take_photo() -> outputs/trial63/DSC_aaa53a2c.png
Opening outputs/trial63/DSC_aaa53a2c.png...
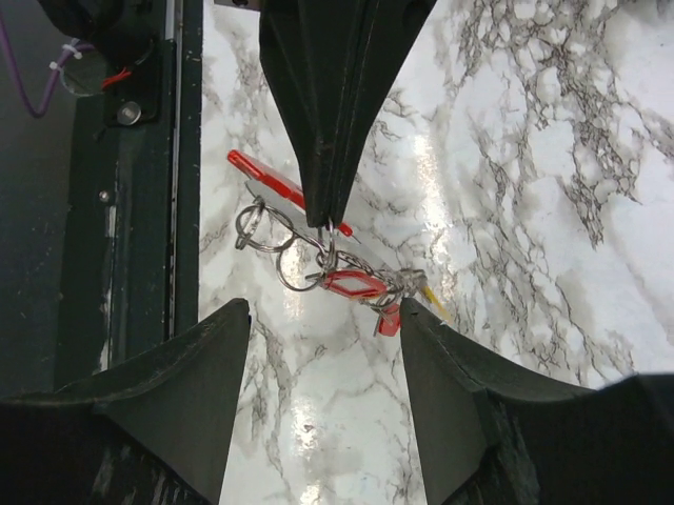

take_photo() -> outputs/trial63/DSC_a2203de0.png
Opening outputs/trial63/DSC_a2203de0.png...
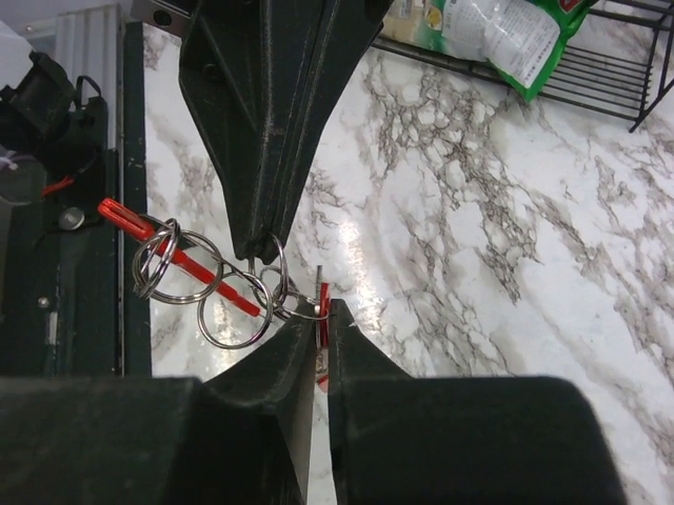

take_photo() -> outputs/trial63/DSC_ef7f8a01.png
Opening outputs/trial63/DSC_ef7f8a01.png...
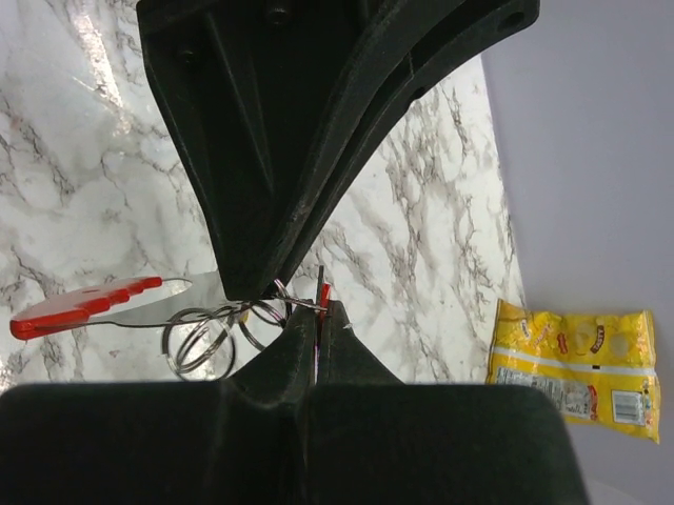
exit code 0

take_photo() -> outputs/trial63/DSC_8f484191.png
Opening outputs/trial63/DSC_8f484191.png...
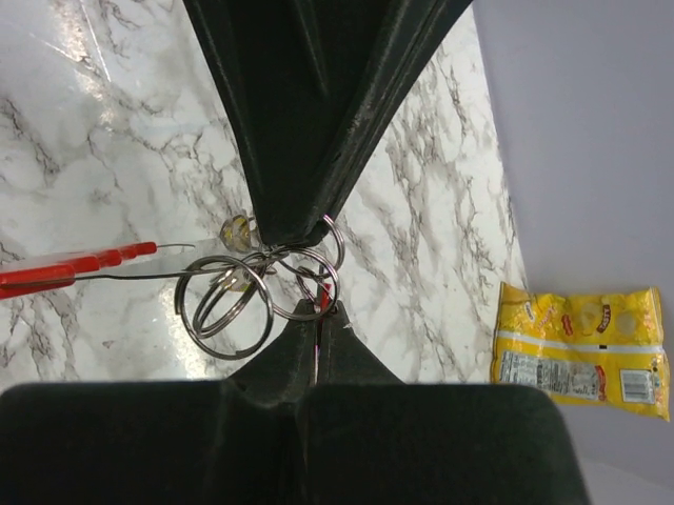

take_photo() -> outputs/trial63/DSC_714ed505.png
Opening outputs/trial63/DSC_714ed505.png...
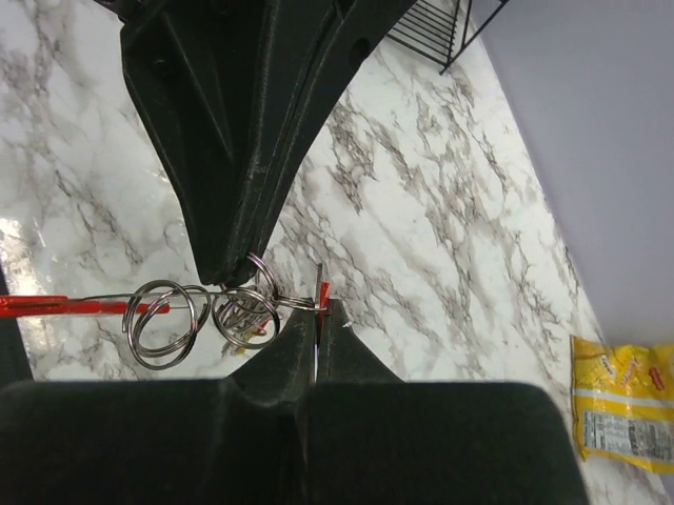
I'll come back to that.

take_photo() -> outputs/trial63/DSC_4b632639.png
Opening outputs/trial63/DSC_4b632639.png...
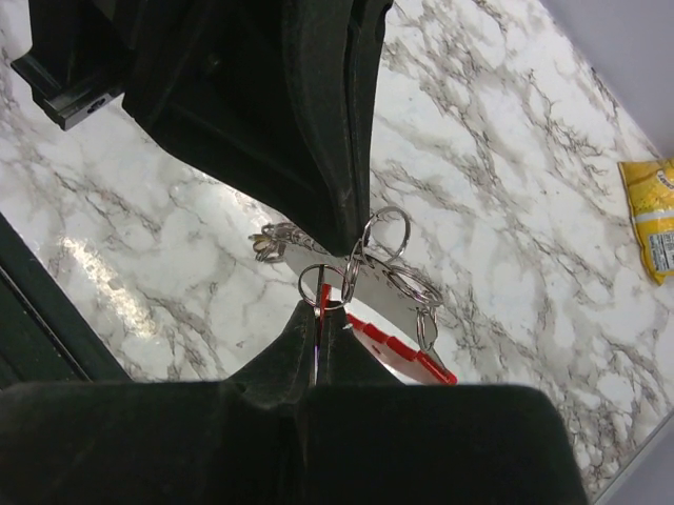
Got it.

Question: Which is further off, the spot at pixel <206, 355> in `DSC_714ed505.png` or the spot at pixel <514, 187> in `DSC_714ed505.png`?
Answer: the spot at pixel <514, 187> in `DSC_714ed505.png`

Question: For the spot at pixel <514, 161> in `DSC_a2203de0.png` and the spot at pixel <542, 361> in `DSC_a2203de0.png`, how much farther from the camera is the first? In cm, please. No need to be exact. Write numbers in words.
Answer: nine centimetres

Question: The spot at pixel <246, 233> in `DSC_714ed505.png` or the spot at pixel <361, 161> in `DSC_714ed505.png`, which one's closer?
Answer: the spot at pixel <246, 233> in `DSC_714ed505.png`

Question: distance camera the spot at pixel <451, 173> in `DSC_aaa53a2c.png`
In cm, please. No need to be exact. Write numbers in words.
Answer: forty centimetres

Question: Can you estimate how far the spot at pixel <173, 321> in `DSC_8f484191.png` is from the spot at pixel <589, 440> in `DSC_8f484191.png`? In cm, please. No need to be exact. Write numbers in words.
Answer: seventy centimetres

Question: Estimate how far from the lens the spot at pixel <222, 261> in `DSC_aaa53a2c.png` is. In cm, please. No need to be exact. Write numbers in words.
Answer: forty-two centimetres

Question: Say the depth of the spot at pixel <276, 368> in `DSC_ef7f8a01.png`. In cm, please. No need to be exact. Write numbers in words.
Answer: nine centimetres

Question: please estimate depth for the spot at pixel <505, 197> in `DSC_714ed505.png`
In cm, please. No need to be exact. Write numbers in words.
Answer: sixty-three centimetres

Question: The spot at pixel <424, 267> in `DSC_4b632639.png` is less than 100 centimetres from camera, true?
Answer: yes

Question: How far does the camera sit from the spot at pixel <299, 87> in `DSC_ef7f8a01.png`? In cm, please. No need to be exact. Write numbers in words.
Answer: eleven centimetres

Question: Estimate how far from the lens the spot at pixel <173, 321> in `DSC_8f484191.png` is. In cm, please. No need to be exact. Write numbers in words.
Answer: forty centimetres

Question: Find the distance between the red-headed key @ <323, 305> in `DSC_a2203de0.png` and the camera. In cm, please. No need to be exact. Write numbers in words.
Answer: fourteen centimetres

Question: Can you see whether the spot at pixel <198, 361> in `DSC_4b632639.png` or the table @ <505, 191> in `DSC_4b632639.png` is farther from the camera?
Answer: the table @ <505, 191> in `DSC_4b632639.png`

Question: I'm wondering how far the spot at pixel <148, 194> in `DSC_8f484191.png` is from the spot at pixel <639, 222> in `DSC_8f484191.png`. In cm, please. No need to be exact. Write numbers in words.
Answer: fifty-nine centimetres

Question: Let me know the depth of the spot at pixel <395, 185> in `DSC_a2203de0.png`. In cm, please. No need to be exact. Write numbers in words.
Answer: forty-nine centimetres

